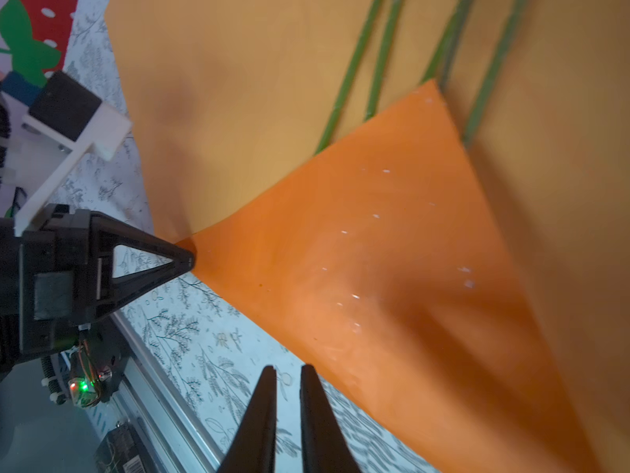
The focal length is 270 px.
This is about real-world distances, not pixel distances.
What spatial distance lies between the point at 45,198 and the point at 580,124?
0.268 meters

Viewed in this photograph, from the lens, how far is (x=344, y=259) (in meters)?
0.155

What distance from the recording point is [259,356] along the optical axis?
0.647ft

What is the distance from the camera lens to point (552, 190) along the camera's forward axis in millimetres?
131

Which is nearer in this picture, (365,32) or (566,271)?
(566,271)

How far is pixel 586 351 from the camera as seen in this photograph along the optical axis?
0.414 ft

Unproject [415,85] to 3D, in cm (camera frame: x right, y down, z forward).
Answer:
(5.6, -8.0, 15.4)

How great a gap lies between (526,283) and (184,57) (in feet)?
0.995

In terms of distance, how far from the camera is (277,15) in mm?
194

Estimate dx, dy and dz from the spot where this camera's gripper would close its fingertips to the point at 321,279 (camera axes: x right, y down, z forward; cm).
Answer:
(1.4, -2.4, 6.8)

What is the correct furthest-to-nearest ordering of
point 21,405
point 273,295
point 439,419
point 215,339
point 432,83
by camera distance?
1. point 21,405
2. point 215,339
3. point 273,295
4. point 439,419
5. point 432,83

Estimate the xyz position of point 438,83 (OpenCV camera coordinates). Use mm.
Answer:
(66, -78, 149)

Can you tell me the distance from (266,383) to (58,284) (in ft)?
0.449

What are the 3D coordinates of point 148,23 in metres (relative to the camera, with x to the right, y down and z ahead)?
(-0.180, -0.214, 0.263)

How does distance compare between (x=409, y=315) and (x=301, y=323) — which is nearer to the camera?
(x=409, y=315)

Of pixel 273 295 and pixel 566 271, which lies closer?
pixel 566 271

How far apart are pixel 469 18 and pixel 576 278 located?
0.128 metres

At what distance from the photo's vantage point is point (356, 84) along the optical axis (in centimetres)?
16.8

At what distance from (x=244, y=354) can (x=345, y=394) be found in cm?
8.3

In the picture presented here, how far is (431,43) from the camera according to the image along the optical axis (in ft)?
0.496

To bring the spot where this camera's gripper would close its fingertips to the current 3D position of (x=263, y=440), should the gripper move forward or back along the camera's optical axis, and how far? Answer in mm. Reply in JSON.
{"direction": "back", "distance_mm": 32}

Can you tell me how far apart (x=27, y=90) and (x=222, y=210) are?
13.2 cm

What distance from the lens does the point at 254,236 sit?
0.632 ft

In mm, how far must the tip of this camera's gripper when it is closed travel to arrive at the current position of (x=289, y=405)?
110

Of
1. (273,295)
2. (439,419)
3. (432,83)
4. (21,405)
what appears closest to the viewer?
(432,83)

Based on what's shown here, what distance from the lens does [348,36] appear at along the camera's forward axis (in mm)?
171

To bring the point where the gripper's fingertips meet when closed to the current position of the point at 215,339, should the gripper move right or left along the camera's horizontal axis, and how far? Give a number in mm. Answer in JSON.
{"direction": "left", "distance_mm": 73}
